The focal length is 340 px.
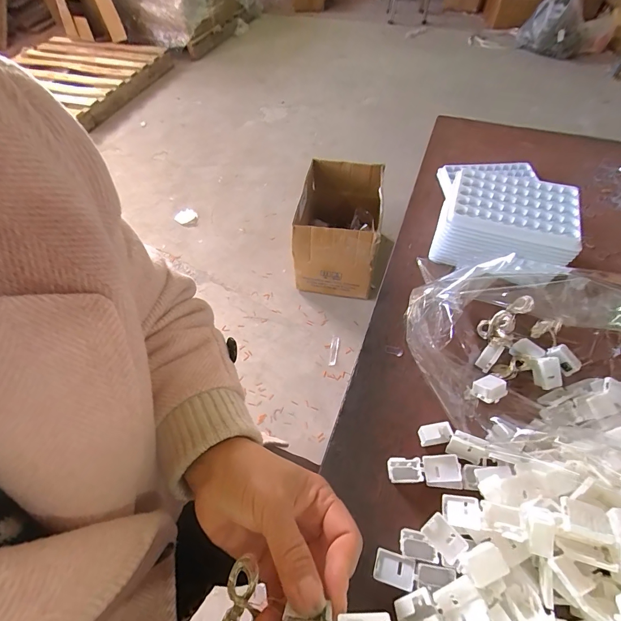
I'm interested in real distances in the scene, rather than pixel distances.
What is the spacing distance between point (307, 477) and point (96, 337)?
16.6 cm

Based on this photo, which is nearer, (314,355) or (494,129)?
(494,129)

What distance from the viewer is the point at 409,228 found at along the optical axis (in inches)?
17.64

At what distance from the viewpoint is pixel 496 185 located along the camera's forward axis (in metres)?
0.381

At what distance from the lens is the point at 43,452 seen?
17.6 cm

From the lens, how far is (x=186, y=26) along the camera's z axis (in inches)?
85.86

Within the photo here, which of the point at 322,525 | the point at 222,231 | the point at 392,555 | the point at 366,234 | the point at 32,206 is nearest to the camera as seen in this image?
the point at 32,206

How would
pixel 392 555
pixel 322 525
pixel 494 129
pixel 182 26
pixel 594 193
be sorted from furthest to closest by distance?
pixel 182 26 > pixel 494 129 > pixel 594 193 > pixel 392 555 > pixel 322 525

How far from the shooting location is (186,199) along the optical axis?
5.340 ft

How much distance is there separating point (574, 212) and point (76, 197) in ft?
1.444

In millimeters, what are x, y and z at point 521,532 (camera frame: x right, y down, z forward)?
(138, 145, 225)

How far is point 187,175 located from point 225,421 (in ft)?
5.860

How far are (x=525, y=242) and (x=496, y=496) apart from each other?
0.243 meters

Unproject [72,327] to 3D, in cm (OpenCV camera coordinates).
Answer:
(-13.7, 1.0, 19.8)

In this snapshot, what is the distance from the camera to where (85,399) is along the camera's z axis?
199 millimetres

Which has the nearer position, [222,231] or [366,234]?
[366,234]

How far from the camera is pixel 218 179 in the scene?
171.6cm

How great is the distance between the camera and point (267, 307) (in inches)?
49.64

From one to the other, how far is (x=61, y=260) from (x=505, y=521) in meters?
0.329

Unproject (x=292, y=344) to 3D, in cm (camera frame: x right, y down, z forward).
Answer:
(-6.1, 11.7, 117.1)

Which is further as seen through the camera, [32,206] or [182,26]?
[182,26]

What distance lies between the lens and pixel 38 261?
190 millimetres

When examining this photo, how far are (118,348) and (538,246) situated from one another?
385mm
